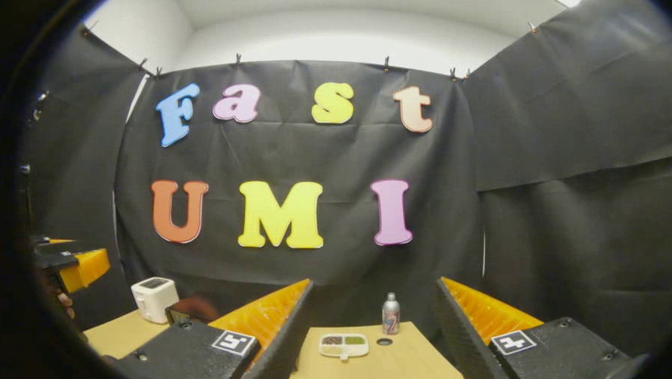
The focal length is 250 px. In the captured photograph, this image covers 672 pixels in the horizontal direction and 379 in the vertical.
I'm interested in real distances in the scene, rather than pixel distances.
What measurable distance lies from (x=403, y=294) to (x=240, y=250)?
702mm

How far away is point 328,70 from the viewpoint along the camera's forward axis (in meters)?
1.182

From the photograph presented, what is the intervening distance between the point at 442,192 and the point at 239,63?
4.362ft

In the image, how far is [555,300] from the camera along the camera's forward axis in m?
0.444

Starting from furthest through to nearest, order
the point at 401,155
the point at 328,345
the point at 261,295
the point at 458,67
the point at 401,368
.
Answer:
the point at 458,67 → the point at 401,155 → the point at 261,295 → the point at 328,345 → the point at 401,368

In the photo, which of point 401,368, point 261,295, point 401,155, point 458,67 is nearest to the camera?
point 401,368

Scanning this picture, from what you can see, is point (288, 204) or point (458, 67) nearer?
point (288, 204)

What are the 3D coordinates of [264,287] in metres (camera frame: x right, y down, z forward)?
(-0.302, 0.440, 0.859)

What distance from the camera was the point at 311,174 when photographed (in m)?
1.004

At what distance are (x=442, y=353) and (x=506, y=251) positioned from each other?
2.190 ft

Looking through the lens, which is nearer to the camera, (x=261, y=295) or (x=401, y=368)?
(x=401, y=368)

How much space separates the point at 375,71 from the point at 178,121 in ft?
3.640

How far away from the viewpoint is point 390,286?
35.34 inches

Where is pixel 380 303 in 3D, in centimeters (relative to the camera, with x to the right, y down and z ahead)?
(16.8, 53.8, 88.1)

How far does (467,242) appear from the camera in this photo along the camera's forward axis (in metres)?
0.918

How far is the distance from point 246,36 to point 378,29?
127.0cm

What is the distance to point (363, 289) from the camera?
2.931ft

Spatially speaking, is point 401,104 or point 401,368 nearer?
point 401,368

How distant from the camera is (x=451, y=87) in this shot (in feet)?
3.853

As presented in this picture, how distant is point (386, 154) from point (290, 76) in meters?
0.717

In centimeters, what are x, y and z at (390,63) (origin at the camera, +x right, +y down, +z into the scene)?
(30.3, -87.1, 123.6)

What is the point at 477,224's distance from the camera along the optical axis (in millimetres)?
934

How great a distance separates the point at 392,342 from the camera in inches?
25.02
